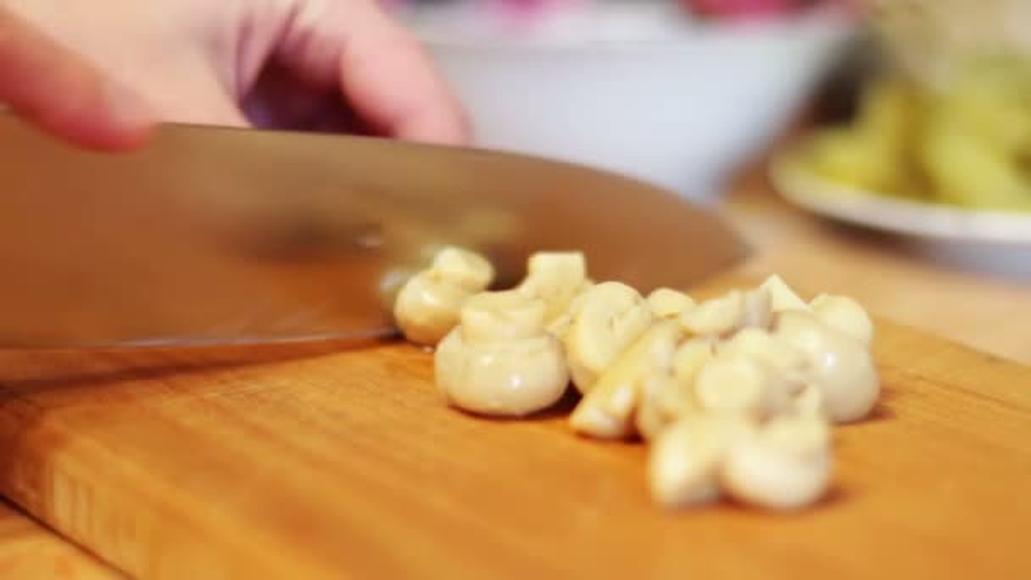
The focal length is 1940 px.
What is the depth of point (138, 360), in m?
0.418
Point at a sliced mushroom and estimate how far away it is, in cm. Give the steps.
Position in the image: (501, 358)
Edges: (441, 341), (568, 379)
Apparent size = sqrt((568 - 441)^2 + (379 - 341)^2) = 133 px
Actual size: about 2.7 cm
Depth = focal length * actual size / apparent size = 1940 * 2.7 / 133 = 39.4 cm
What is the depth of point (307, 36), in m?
0.494
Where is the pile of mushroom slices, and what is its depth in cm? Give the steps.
Position in the image: (655, 370)
Edges: (397, 309), (862, 418)
Apparent size = sqrt((862 - 397)^2 + (418 - 309)^2) = 478 px
Actual size: about 9.6 cm
Depth = focal length * actual size / apparent size = 1940 * 9.6 / 478 = 39.0 cm
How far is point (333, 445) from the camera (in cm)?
37.4
